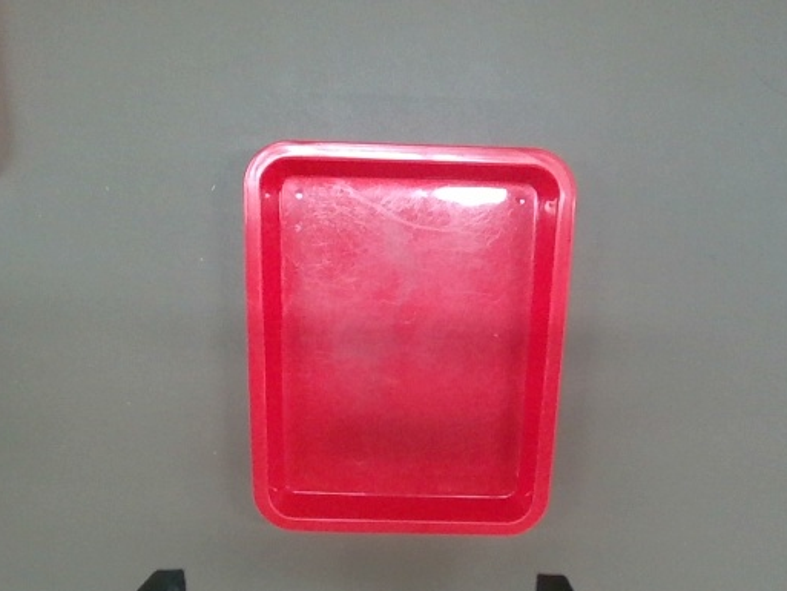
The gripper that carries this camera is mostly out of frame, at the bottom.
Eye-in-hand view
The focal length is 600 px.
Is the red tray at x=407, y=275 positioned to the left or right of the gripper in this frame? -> Right
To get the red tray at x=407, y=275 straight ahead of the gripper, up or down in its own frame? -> Up
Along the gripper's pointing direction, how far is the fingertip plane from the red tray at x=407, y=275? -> 36.2 cm
